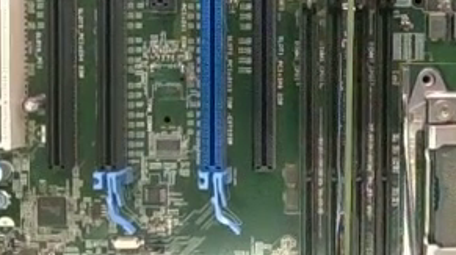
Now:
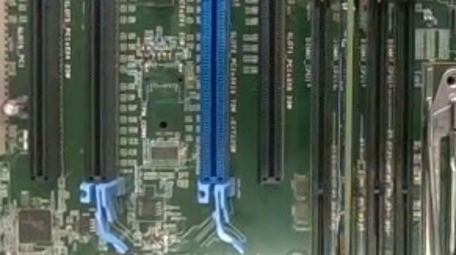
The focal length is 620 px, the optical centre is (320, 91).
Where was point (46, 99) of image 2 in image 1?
[62, 97]
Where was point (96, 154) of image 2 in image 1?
[107, 146]
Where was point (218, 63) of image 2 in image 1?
[216, 64]
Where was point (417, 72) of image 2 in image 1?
[395, 72]
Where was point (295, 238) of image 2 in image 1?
[285, 221]
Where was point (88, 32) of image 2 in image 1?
[99, 36]
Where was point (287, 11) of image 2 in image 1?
[278, 18]
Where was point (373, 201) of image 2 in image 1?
[356, 187]
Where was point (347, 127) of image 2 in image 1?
[331, 121]
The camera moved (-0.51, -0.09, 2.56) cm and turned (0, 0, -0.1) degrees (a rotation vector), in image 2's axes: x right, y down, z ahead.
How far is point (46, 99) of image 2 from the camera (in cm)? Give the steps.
Same point in image 1: (62, 97)
Lens distortion: small
Without the rotation = (62, 97) rotated by (0, 0, 0.1) degrees = (62, 97)
Disparity in x = 62 - 46 = 16 px
Pixels from centre = 62 - 320 = -258 px
Depth = (focal length * move right - pixels from centre * move ahead) / disparity = (620 * (-0.51) - (-258) * 2.56) / 16 = (-316.2 - (-660.48)) / 16 = 344.28 / 16 = 21.5 cm
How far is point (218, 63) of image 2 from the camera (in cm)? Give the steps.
Same point in image 1: (216, 64)
Lens distortion: small
Without the rotation = (216, 64) rotated by (0, 0, 0.1) degrees = (216, 64)
Disparity in x = 216 - 218 = -2 px, too small to triangulate
Depth ~ 22.2 cm
